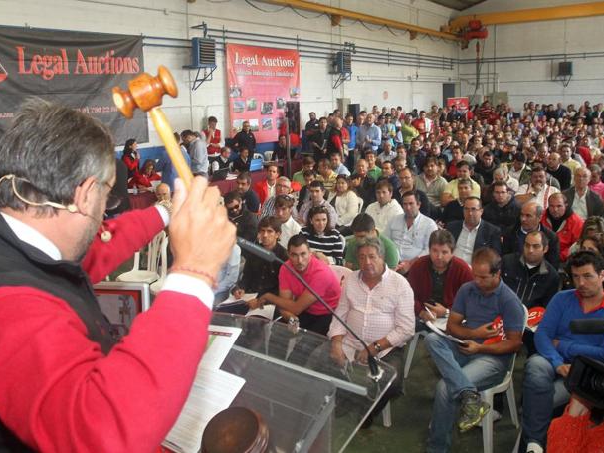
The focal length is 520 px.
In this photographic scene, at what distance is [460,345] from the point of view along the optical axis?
3255 mm

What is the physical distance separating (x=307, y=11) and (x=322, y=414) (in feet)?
40.5

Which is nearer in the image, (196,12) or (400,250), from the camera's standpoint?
(400,250)

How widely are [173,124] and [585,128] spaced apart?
9461 millimetres

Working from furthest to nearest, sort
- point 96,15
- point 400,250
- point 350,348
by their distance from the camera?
point 96,15 > point 400,250 > point 350,348

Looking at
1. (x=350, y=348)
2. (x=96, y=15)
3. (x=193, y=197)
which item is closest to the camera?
(x=193, y=197)

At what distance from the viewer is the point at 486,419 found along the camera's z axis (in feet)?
9.59

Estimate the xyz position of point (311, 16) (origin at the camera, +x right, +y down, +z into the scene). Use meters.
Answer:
(0.24, -5.07, 12.52)

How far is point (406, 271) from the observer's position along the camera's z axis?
4794mm

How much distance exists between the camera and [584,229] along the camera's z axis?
4200 mm

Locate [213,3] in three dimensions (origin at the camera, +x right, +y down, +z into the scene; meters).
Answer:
(-1.69, -4.26, 9.88)

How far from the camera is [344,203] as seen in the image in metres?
6.56

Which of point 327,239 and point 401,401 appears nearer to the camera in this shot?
point 401,401

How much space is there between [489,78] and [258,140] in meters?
13.6

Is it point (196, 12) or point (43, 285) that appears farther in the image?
point (196, 12)

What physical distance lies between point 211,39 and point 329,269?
7.04 m

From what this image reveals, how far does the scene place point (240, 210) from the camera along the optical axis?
541 cm

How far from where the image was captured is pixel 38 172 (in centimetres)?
93

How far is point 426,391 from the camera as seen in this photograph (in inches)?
147

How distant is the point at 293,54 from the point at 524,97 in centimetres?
1215

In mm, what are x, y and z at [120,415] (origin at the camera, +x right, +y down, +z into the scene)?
(-241, 251, 686)

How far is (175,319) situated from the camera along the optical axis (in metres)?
0.77

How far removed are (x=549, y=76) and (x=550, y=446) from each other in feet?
65.9
